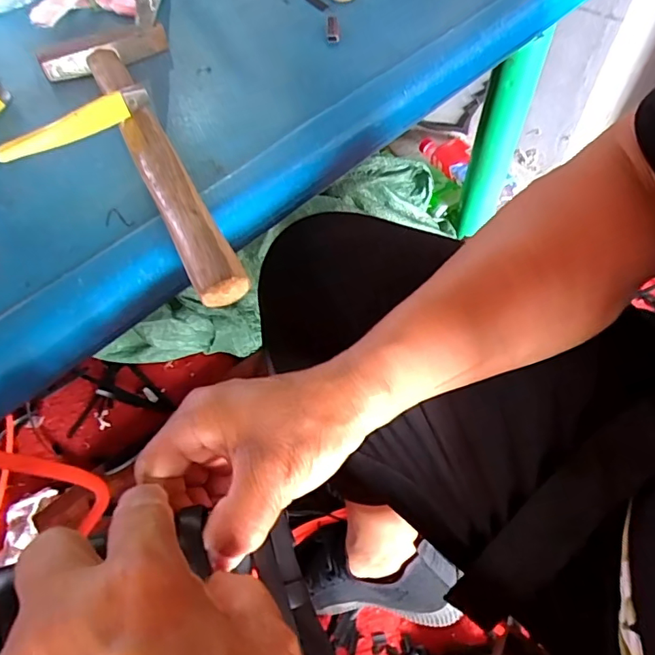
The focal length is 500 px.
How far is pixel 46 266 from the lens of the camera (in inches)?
10.88

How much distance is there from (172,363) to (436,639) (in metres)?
0.54

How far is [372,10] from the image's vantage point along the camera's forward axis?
42.7cm

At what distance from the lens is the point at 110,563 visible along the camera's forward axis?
0.14m

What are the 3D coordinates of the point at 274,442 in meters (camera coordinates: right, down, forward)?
(-0.022, 0.047, 0.204)

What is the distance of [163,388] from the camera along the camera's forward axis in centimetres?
79.3

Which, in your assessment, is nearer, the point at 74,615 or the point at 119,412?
the point at 74,615

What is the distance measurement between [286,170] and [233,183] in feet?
0.12

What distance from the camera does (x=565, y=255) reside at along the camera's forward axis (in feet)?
0.80

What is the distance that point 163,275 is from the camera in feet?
0.92

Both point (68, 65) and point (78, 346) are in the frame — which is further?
point (68, 65)

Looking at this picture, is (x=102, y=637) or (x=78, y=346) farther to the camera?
(x=78, y=346)

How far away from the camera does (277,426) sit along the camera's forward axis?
20.7 centimetres

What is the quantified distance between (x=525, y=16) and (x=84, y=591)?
49.0 centimetres

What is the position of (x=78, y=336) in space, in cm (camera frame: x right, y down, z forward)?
(-13.1, 0.5, 26.3)

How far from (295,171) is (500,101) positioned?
47.5 cm

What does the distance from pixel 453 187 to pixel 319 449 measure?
2.694 ft

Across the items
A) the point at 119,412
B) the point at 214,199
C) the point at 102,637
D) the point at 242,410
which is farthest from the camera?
the point at 119,412

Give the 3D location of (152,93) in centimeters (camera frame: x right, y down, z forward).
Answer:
(-13.0, -17.3, 37.1)

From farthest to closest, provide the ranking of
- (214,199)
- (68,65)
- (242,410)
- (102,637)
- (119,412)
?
(119,412) → (68,65) → (214,199) → (242,410) → (102,637)

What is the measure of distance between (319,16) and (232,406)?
361 mm

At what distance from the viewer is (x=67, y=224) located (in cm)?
29.7

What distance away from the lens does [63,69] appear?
14.64 inches
